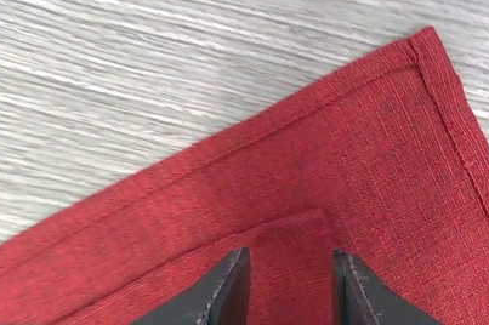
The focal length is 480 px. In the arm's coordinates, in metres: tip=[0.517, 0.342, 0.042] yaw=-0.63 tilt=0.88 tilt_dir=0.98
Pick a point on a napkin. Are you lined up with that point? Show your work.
Napkin: pixel (396, 149)
Spot straight below the gripper: (293, 261)
Gap right in the picture ≈ 0.034 m
Gap up in the picture ≈ 0.037 m
Picture right, in the arm's axes = (cos(yaw), sin(yaw)) = (cos(-0.63), sin(-0.63)) = (0.808, -0.589)
Picture up, in the arm's axes = (-sin(yaw), cos(yaw)) = (0.589, 0.808)
Move = gap right × picture right + gap up × picture up = 0.034 × (0.808, -0.589) + 0.037 × (0.589, 0.808) = (0.049, 0.010) m
Goal = tip + move = (0.517, 0.342) + (0.049, 0.010) = (0.566, 0.352) m
Distance to move = √(0.049² + 0.010²) = 0.050 m
Lined up (within 0.02 m)? 0.050 ≥ 0.02, so no
